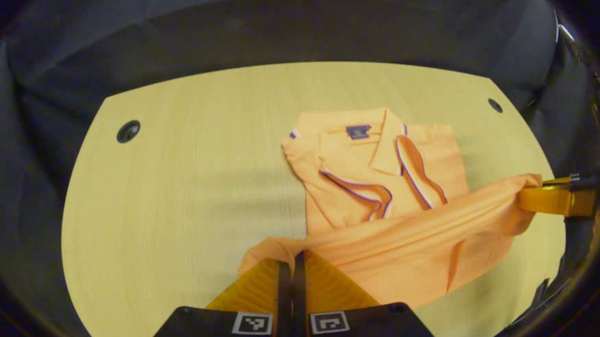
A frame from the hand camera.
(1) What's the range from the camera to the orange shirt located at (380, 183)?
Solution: Roughly 30.3 centimetres from the viewpoint.
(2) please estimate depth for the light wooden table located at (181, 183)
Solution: 30.8 centimetres or so.
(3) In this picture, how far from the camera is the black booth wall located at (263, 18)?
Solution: It's roughly 32.1 centimetres from the lens.
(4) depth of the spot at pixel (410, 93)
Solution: About 41.2 centimetres.
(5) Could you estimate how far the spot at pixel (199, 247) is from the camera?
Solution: The depth is 26.0 centimetres.
